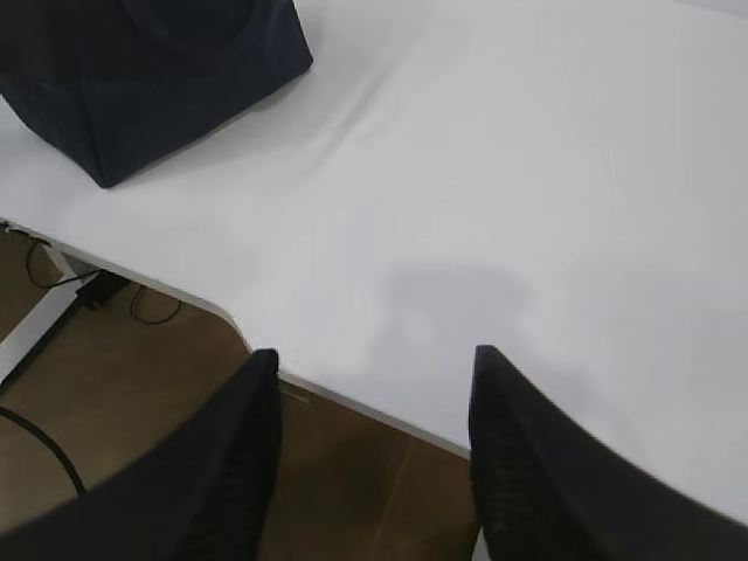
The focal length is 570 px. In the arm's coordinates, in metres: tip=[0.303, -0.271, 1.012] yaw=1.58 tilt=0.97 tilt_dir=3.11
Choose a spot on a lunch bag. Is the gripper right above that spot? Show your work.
Lunch bag: at (140, 69)
Where the gripper would land: (341, 517)
Offset right in the picture ≈ -0.140 m
Offset up in the picture ≈ 0.273 m
Picture right, in the arm's axes = (cos(yaw), sin(yaw)) = (cos(1.58), sin(1.58)) = (-0.009, 1.000)
Picture up, in the arm's axes = (-sin(yaw), cos(yaw)) = (-1.000, -0.009)
Move = offset right × picture right + offset up × picture up = -0.140 × (-0.009, 1.000) + 0.273 × (-1.000, -0.009) = (-0.272, -0.142) m
Target = tip + move = (0.303, -0.271) + (-0.272, -0.142) = (0.031, -0.413) m
Distance to move = √((-0.272)² + (-0.142)²) = 0.307 m
Lined up (within 0.02 m)? 0.307 ≥ 0.02, so no
